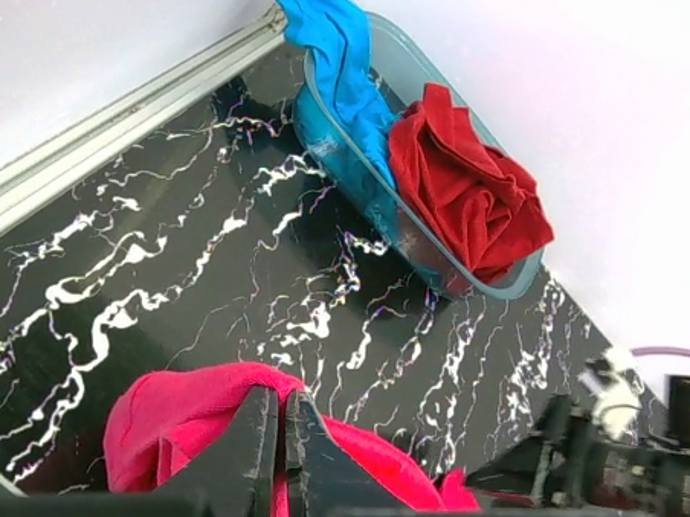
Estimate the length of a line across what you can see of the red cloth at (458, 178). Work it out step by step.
True size ≈ 21.0 cm
Edges: (403, 118), (528, 254)
Size in the image = √((528 − 403)² + (254 − 118)²) = 185 px
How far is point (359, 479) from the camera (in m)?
0.090
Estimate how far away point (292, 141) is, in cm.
65.8
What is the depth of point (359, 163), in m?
0.613
